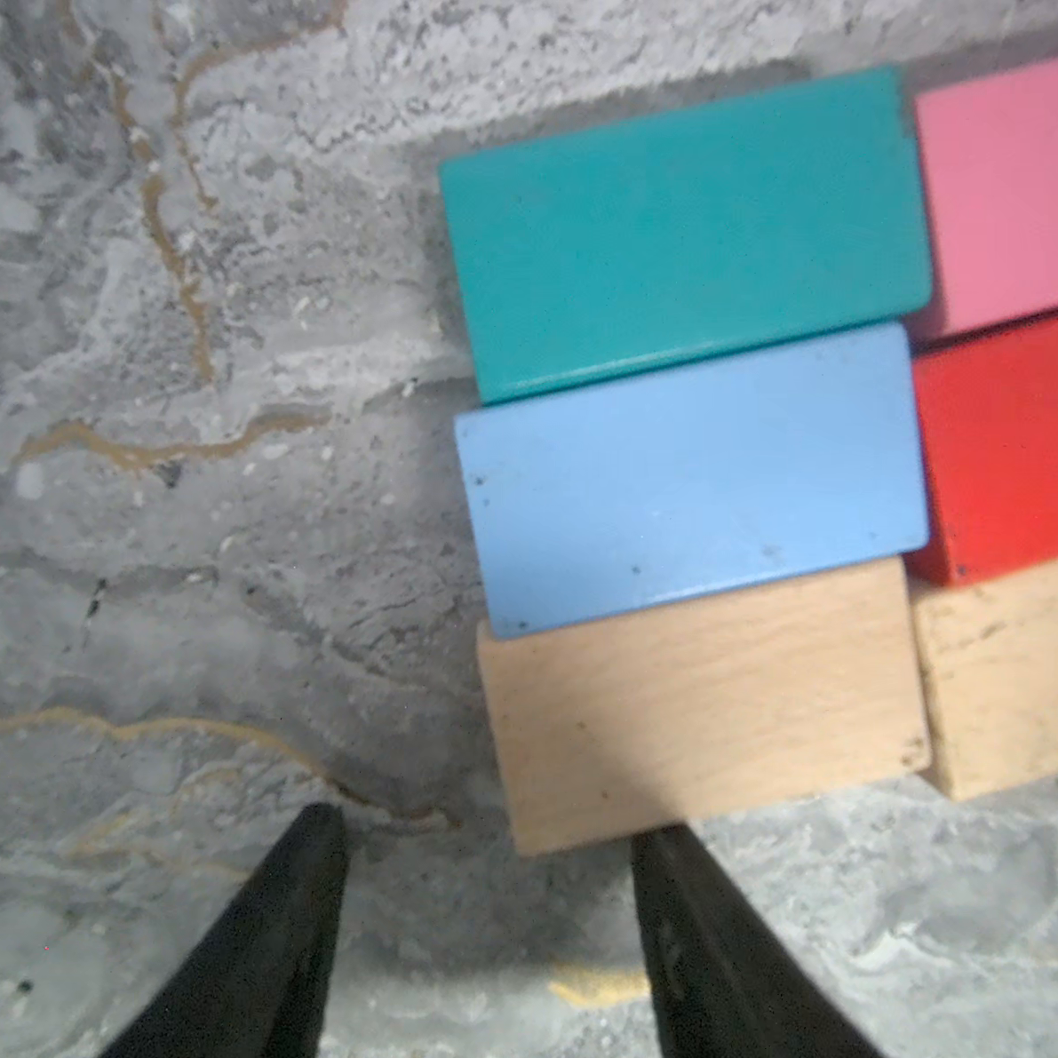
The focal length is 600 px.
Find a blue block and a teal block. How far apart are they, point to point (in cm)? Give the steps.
Blue block: at (737, 471), depth ~ 7.7 cm
Teal block: at (672, 237), depth ~ 7.4 cm
Difference in the image plane ~ 2.9 cm
Depth difference = 7.7 - 7.4 = 0.3 cm
Total distance = sqrt(difference in the image plane**2 + depth difference**2) = sqrt(2.9**2 + 0.3**2) = 2.9 cm
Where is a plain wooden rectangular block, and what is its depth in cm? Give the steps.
Pixel: (731, 700)
Edges: (495, 741), (916, 672)
Size in pixels = sqrt((916 - 495)**2 + (741 - 672)**2) = 427 px
True size ~ 5.8 cm
Distance from the camera = focal length * true size / size in pixels = 600 * 5.8 / 427 = 8.1 cm
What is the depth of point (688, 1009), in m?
0.078
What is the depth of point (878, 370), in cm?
7.6
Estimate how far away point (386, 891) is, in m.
0.098
